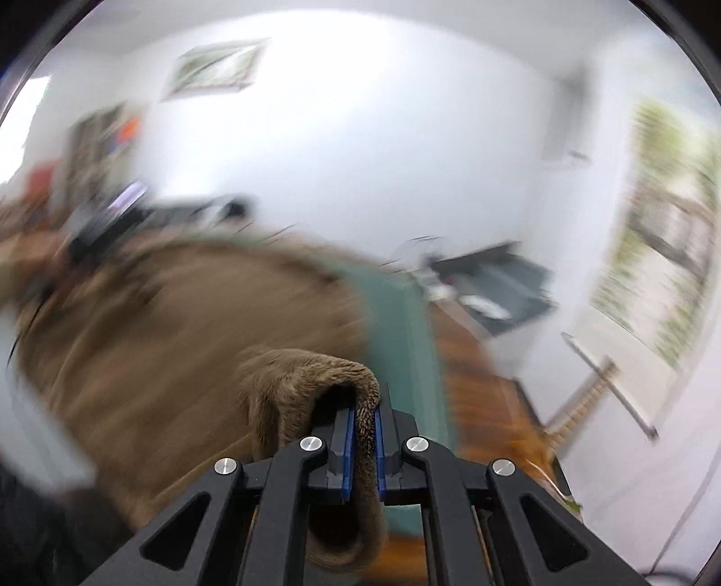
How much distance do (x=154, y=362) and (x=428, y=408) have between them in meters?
0.316

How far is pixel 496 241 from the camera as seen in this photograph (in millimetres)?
2160

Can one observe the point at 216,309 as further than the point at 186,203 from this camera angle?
No

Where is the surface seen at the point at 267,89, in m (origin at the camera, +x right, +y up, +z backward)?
(-0.900, 2.097, -1.782)

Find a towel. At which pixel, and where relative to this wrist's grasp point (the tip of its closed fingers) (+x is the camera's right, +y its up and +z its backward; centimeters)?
(158, 343), offset (-23.6, 0.7, -12.0)

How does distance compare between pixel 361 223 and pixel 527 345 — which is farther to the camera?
pixel 361 223

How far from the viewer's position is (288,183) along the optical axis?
6.997 feet

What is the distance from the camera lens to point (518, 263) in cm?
203.3

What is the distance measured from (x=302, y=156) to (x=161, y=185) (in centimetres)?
172.5

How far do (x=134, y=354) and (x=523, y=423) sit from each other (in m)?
0.507

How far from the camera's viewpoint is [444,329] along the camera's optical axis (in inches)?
22.61

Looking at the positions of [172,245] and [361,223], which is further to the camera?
[361,223]

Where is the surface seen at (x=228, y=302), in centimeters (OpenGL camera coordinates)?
(-20.0, 2.2, -36.9)

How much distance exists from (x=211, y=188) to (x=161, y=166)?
87.1cm

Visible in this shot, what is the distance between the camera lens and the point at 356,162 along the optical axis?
2033mm

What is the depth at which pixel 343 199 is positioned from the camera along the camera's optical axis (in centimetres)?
215.5

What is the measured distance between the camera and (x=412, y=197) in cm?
210.4

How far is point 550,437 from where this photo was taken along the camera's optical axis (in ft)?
2.971
